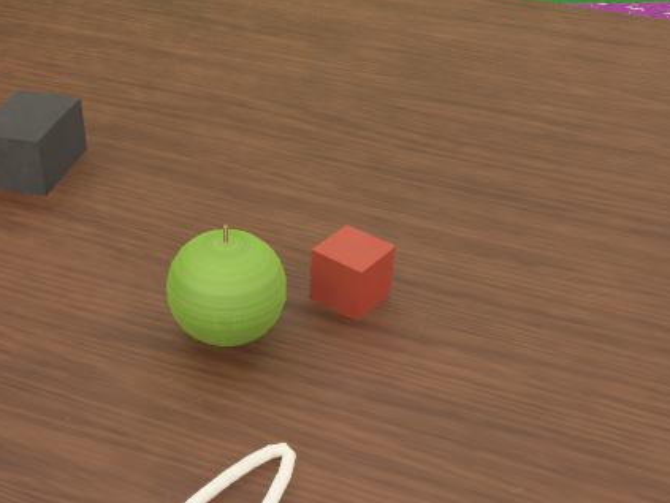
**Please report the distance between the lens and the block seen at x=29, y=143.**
About 59.6 centimeters

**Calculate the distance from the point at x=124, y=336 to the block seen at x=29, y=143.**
About 18.3 centimeters

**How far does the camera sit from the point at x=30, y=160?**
About 60.4 centimeters

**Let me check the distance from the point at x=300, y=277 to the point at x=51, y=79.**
About 37.2 centimeters

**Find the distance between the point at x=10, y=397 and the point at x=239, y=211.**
About 22.5 centimeters

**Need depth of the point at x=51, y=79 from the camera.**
About 78.4 centimeters

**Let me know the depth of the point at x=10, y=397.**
About 45.0 centimeters

